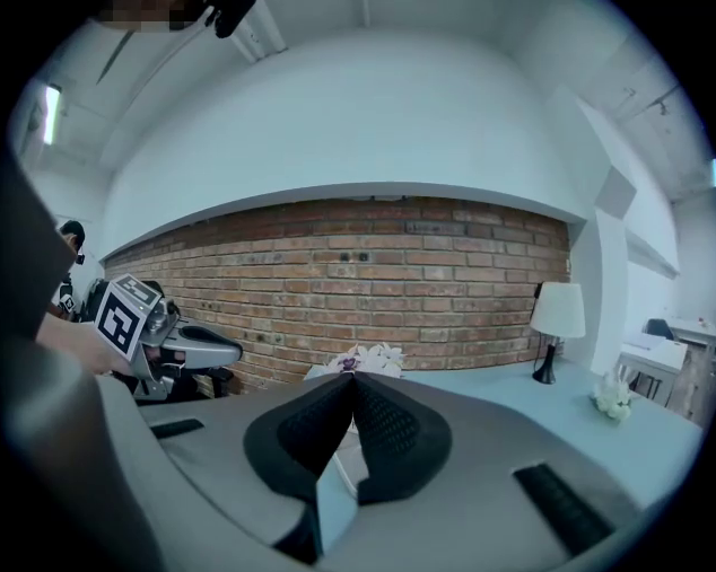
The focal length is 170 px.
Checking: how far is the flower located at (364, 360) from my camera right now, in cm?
33.1 cm
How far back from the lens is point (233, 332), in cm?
69.6 cm
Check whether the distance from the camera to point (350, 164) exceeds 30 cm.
yes
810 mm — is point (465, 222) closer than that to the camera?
yes
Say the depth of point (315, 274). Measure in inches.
25.3 in
